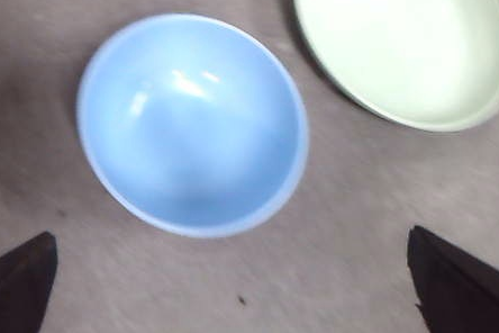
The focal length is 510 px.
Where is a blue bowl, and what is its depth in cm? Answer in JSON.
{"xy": [192, 115], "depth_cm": 35.0}
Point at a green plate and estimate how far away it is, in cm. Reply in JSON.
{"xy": [407, 24], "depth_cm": 44.0}
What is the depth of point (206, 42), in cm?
33.8
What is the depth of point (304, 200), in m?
0.363
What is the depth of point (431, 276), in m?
0.108
